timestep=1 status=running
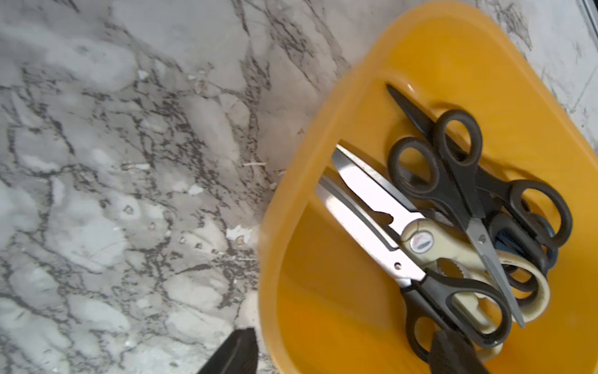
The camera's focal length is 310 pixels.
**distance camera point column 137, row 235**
approx. 6.0 inches

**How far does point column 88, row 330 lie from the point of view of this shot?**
approx. 6.0 inches

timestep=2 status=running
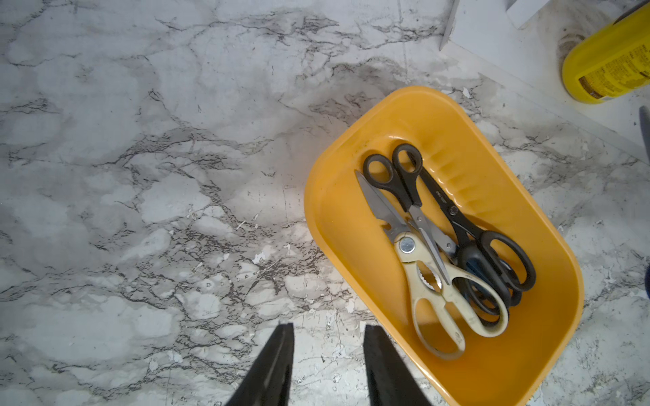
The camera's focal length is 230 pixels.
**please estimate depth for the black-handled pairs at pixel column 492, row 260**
approx. 8.4 inches

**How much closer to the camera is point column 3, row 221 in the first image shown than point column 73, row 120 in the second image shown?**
2.5 inches

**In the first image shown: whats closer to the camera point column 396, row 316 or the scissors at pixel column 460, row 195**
the scissors at pixel column 460, row 195

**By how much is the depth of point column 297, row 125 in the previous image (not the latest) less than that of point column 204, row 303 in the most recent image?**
1.5 inches

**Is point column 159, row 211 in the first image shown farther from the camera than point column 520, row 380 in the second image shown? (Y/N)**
N

